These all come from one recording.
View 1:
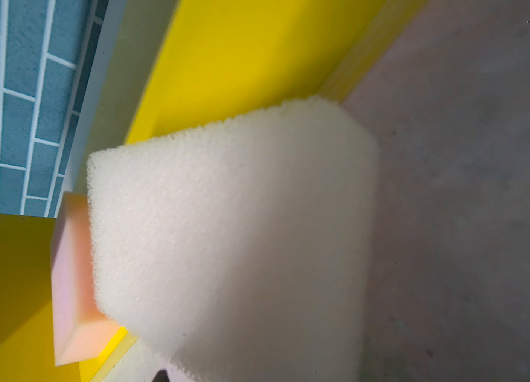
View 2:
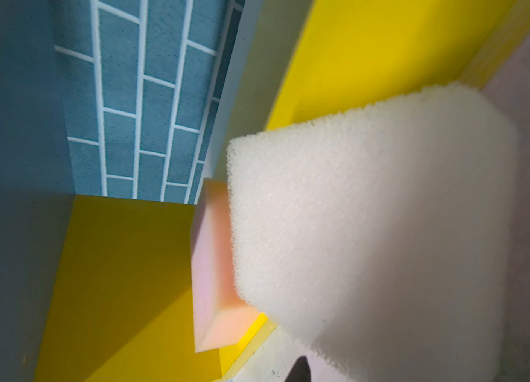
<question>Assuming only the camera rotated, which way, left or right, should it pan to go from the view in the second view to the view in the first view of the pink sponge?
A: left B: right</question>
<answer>B</answer>
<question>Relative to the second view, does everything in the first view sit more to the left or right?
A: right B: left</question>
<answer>B</answer>
